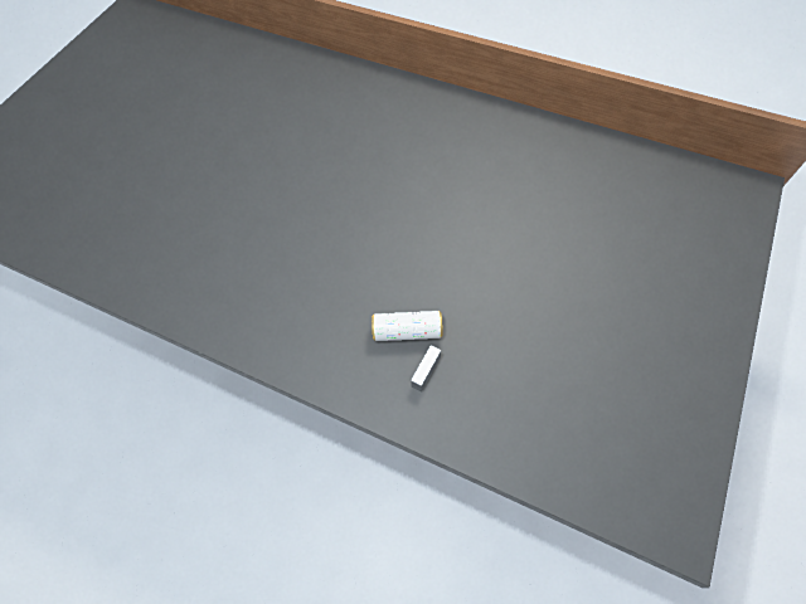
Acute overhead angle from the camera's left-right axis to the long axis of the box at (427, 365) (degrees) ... 61
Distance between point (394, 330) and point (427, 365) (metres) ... 0.092
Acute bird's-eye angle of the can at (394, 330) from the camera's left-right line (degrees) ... 2
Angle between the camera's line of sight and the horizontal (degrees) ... 62
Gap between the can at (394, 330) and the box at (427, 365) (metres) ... 0.021
